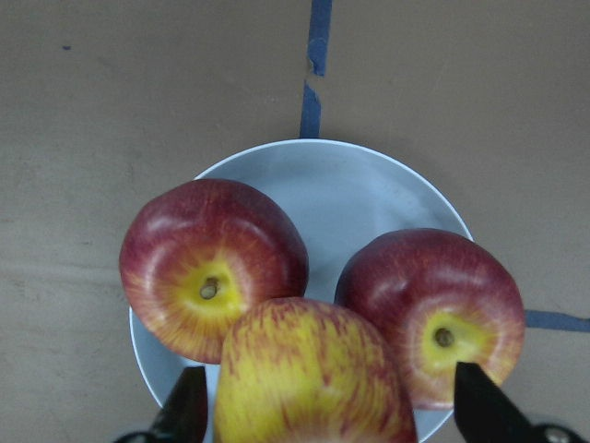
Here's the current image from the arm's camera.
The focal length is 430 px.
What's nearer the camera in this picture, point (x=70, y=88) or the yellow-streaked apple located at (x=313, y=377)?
the yellow-streaked apple located at (x=313, y=377)
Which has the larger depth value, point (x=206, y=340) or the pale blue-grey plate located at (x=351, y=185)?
the pale blue-grey plate located at (x=351, y=185)
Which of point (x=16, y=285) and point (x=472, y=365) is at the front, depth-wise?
point (x=472, y=365)
